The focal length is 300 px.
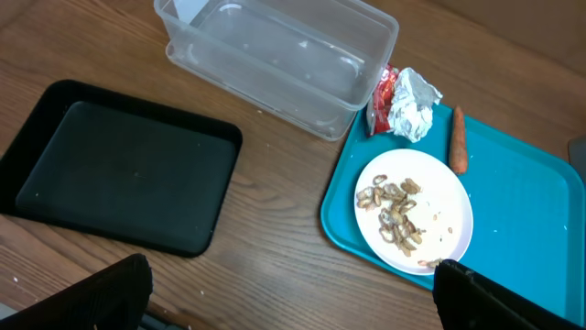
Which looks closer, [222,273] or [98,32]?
[222,273]

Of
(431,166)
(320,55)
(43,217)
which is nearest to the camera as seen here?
(43,217)

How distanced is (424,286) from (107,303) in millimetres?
432

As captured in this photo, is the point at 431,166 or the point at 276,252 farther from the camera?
the point at 431,166

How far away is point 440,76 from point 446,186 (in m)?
0.229

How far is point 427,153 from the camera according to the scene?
495 mm

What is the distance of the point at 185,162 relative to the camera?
0.423 m

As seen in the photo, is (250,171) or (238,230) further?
(250,171)

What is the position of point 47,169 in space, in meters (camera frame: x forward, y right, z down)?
(0.391, -0.327, 0.004)

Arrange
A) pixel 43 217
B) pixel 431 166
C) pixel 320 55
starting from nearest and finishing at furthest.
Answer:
pixel 43 217, pixel 431 166, pixel 320 55

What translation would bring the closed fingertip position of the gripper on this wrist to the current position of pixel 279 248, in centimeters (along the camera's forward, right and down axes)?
(31.0, -1.8, 7.9)

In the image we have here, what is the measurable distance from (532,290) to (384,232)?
0.246 meters

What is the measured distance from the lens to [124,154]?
1.356 feet

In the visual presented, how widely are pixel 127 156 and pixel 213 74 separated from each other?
17.4 centimetres

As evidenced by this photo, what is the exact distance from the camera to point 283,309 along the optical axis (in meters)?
0.381

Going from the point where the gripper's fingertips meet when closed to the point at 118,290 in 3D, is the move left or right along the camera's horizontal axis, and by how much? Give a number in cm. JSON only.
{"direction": "left", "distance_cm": 4.6}

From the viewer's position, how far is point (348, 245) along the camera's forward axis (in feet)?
1.377

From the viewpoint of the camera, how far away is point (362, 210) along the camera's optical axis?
0.438 metres

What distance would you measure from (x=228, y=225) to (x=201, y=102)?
0.194m

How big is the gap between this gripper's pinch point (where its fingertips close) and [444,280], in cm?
4.7

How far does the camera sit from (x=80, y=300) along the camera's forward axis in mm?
65

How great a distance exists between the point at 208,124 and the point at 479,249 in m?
0.449

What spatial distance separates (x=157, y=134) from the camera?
43.0cm

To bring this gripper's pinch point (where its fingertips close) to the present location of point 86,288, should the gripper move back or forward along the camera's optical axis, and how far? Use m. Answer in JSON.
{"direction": "back", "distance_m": 0.027}

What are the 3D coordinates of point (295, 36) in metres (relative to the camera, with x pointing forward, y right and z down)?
(0.531, 0.003, -0.232)

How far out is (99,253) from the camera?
368mm

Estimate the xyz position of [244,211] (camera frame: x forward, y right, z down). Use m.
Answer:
(0.415, -0.069, 0.063)
